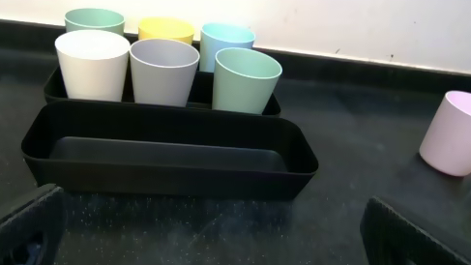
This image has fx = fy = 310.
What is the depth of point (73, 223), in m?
0.259
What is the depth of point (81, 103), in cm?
32.1
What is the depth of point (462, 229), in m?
0.320
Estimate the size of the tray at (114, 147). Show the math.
True span: about 27.6 cm
Edges: (22, 143), (314, 156)
Span in the image = sqrt((314 - 22)^2 + (156 - 143)^2) = 292 px
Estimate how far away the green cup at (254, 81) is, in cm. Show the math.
True span: about 7.1 cm
Edges: (214, 77), (276, 84)
Span in the image = sqrt((276 - 214)^2 + (84 - 77)^2) = 62 px
Depth = focal length * true span / span in the image = 310 * 7.1 / 62 = 35.5 cm
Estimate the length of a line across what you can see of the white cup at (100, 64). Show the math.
True span: about 6.9 cm
Edges: (60, 62), (125, 66)
Span in the image = sqrt((125 - 60)^2 + (66 - 62)^2) = 65 px
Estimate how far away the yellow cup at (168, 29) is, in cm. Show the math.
True span: about 7.8 cm
Edges: (139, 27), (193, 32)
Span in the image = sqrt((193 - 139)^2 + (32 - 27)^2) = 54 px
Depth = focal length * true span / span in the image = 310 * 7.8 / 54 = 44.8 cm
